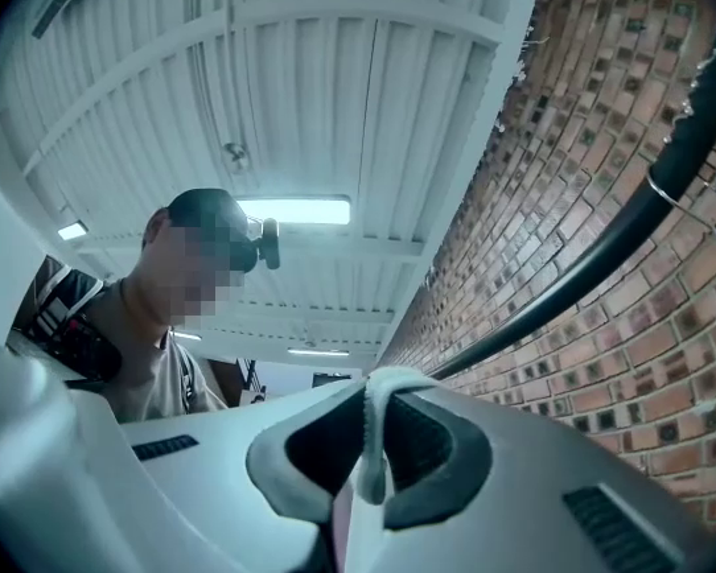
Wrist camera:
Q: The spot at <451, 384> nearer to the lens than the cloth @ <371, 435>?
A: nope
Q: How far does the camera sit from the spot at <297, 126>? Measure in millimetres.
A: roughly 1063 millimetres
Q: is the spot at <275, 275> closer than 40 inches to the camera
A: nope
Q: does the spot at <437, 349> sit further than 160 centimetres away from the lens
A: nope
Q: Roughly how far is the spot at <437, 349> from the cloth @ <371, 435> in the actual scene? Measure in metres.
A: roughly 1.297 metres
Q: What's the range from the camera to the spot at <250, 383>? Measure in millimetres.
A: roughly 6055 millimetres
